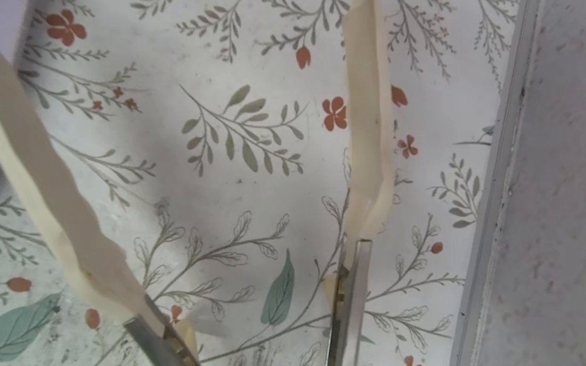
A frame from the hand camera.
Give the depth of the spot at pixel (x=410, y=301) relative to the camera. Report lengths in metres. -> ~0.193m
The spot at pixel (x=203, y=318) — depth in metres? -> ~0.160m
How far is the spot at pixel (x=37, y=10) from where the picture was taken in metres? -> ~0.156m
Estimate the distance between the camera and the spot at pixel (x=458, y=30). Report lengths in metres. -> ~0.223m
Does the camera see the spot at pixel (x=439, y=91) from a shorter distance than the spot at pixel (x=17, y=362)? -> No
